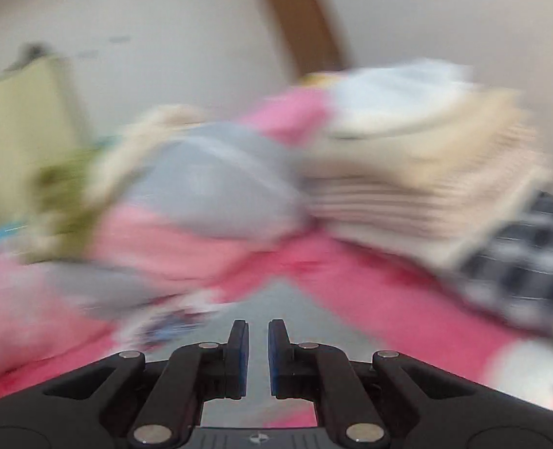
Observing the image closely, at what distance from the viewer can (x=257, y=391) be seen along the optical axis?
340 mm

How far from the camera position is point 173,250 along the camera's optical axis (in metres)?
0.610

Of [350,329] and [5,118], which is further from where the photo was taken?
[5,118]

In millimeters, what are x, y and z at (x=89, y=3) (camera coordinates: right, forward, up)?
(-1384, 2119, 1703)

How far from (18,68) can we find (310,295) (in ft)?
7.790

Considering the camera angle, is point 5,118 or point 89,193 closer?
point 89,193

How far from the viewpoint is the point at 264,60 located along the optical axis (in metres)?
2.654

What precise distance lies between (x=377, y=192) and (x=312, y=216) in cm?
28.3

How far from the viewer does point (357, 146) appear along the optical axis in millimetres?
414

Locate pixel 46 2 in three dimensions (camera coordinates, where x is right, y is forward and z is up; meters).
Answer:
(-1.728, 1.984, 1.745)

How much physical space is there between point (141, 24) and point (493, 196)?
274.2 centimetres

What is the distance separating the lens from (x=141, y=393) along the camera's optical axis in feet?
0.250

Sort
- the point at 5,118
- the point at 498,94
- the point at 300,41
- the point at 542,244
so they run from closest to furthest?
the point at 542,244, the point at 498,94, the point at 5,118, the point at 300,41

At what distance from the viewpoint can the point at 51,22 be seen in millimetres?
2050

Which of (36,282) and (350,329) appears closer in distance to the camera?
(350,329)

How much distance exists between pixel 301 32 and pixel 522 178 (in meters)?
2.232

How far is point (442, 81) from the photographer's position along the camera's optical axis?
0.383 metres

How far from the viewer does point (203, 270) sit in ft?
2.080

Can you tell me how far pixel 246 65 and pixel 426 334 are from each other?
8.747 feet

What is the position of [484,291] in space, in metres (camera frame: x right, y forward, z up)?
(0.211, 0.320, -0.065)

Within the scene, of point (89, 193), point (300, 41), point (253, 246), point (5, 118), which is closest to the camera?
point (89, 193)

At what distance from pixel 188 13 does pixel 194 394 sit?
2.916m

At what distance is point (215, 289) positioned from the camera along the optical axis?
0.643m
